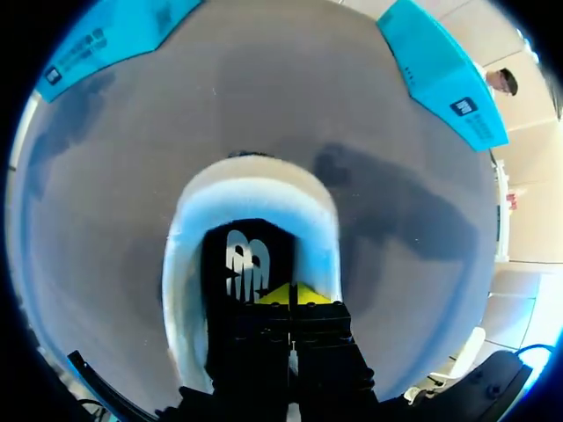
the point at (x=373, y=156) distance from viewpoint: 19.2 cm.
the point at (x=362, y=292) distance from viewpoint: 18.3 cm.
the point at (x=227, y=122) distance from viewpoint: 14.8 cm.
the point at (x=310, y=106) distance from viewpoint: 17.2 cm.
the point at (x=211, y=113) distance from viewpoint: 14.4 cm.
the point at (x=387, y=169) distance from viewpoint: 19.8 cm.
